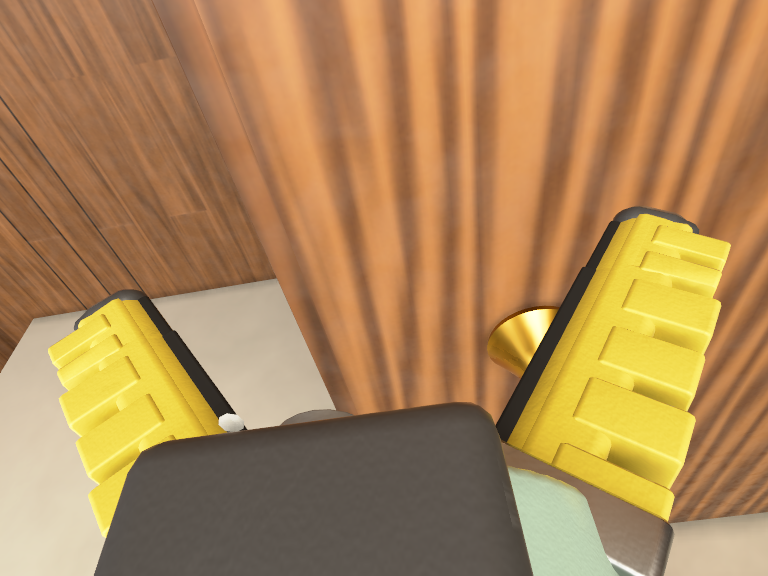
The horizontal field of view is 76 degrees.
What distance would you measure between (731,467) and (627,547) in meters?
1.065

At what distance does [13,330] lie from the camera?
2.011 metres

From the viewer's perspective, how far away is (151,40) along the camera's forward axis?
127.9 centimetres

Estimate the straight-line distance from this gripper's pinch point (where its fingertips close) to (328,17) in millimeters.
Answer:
284

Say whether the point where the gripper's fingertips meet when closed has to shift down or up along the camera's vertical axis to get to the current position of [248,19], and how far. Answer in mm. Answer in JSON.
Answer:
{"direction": "up", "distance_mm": 185}

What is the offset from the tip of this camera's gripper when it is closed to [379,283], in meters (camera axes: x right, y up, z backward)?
(-0.004, 0.006, -0.390)

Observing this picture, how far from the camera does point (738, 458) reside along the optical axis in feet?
2.847

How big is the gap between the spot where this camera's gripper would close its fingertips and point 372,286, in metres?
0.393

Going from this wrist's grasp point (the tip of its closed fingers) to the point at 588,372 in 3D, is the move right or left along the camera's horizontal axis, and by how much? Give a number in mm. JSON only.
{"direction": "right", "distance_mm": 36}

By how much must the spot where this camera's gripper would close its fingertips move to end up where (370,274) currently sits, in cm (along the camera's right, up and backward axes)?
(-1.3, 1.5, -38.1)

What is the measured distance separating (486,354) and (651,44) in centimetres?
37.2

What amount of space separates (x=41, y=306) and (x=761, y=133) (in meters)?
2.252

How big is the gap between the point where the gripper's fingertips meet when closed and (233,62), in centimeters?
30.0

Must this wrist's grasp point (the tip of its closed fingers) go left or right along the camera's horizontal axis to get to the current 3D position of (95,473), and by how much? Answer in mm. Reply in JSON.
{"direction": "left", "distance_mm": 49}

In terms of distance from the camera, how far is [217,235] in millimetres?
1730

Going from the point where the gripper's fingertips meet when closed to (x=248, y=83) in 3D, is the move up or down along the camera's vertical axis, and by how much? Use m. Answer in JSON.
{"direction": "up", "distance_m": 0.154}

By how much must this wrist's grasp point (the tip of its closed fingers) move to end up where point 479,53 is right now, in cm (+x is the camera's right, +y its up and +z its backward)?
(7.1, 17.4, -23.2)

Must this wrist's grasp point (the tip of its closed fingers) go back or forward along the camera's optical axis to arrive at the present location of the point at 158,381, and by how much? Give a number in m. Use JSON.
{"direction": "back", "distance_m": 0.032}

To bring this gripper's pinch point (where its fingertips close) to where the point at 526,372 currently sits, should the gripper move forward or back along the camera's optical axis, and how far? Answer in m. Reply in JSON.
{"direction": "back", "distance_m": 0.042}

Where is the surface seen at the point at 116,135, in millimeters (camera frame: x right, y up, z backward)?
(-791, 451, -1454)
